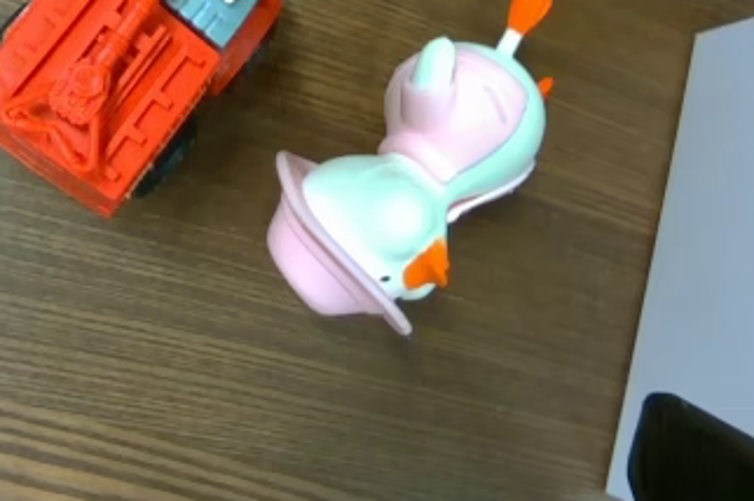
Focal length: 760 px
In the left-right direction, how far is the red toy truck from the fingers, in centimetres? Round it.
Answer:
left: 3 cm
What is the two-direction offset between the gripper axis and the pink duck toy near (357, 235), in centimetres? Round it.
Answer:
right: 2 cm; down: 4 cm
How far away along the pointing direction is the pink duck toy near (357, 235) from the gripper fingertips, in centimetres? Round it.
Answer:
12 cm
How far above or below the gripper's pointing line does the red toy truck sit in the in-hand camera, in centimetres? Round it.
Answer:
up: 2 cm
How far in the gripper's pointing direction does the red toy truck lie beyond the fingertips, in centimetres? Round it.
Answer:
11 cm
